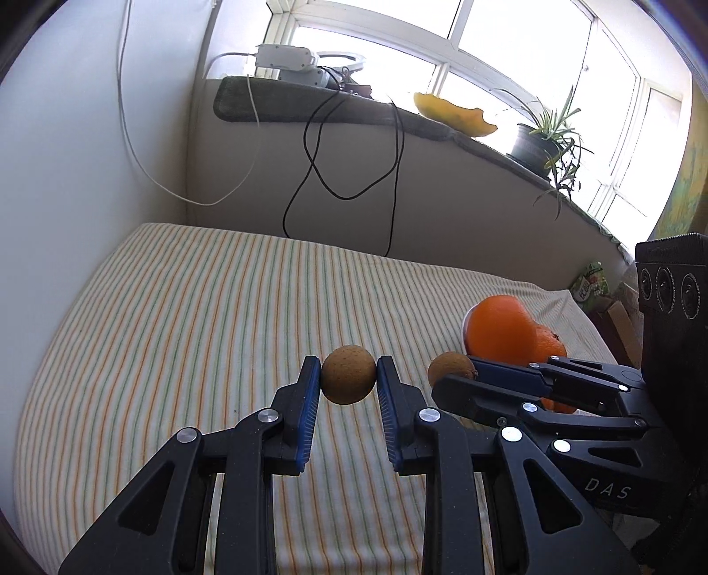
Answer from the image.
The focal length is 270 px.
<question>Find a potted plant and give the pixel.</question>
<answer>(x=544, y=137)</answer>
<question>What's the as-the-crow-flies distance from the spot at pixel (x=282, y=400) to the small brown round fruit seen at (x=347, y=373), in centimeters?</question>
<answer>3.0 centimetres</answer>
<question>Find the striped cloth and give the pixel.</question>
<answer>(x=198, y=318)</answer>
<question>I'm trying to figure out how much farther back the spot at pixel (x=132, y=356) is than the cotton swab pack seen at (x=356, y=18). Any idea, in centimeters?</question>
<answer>not in frame</answer>
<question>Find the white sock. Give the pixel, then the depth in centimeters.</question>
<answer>no white sock visible</answer>
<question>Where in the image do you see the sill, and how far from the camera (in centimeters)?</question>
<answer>(x=354, y=110), 37.3 centimetres</answer>
